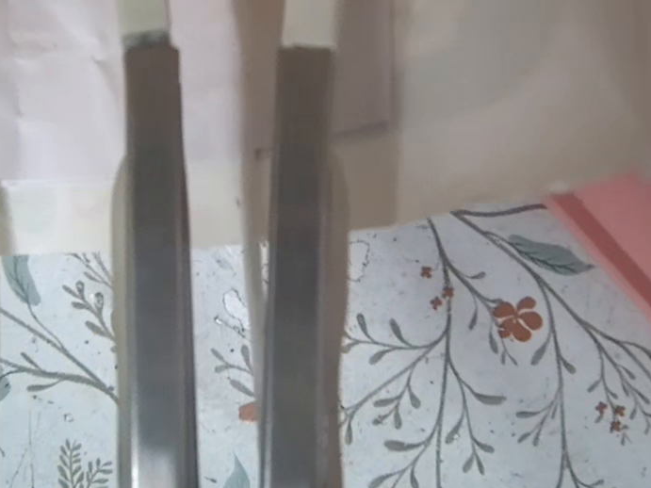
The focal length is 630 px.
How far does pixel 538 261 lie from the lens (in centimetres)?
21.7

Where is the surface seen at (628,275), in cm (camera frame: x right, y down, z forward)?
(8.9, 0.7, 20.9)

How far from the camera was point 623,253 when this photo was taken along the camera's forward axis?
21.5 centimetres

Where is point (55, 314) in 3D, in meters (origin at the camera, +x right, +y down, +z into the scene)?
(-0.090, 0.021, 0.201)

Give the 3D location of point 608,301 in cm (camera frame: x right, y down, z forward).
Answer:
(8.9, 1.6, 22.4)

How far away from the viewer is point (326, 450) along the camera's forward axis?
7.4cm

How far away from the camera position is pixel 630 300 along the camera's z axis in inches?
8.83

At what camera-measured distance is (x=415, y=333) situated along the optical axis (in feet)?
0.719

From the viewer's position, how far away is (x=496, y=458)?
236 millimetres

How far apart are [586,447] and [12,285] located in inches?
7.89

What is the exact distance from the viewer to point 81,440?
0.215 m

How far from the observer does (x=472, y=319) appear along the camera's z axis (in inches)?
8.66

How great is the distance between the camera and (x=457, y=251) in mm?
212
